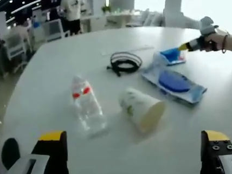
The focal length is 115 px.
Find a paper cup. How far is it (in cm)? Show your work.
Position in the image: (142, 110)
Edge pixels: (133, 124), (146, 94)
Span in the image = sqrt((146 - 133)^2 + (124 - 94)^2) = 33 px
True span: about 6.0 cm
Depth = focal length * true span / span in the image = 115 * 6.0 / 33 = 20.9 cm
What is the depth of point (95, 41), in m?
0.697
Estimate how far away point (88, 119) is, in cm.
19.8
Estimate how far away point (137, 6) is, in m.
3.653
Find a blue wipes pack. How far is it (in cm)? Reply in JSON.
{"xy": [174, 83], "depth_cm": 33.3}
